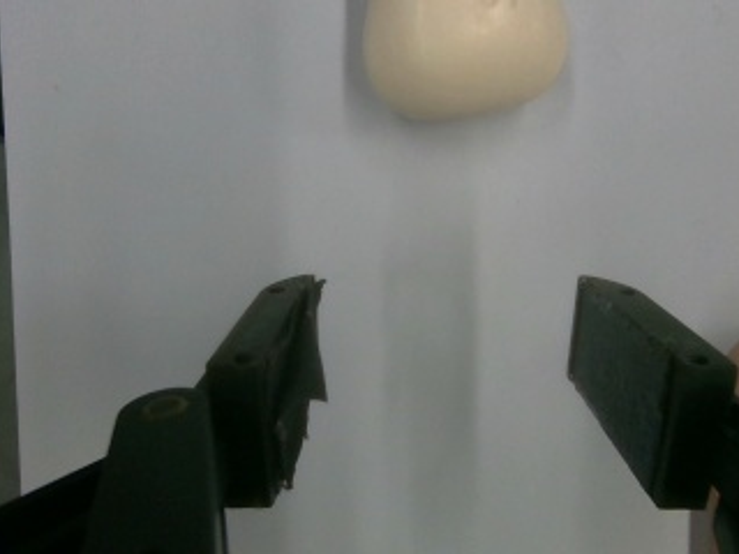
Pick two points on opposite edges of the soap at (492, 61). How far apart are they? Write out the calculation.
Real size: about 5.1 cm
Edges: (363, 61), (564, 61)
Size in the image = 564 - 363 = 201 px
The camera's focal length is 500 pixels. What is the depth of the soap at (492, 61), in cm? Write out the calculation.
Depth = focal length * real size / size in the image = 500 * 5.1 / 201 = 12.7 cm
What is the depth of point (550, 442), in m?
0.156
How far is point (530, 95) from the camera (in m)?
0.131
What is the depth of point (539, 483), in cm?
15.7
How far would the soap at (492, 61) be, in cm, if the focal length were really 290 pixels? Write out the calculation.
Depth = focal length * real size / size in the image = 290 * 5.1 / 201 = 7.4 cm
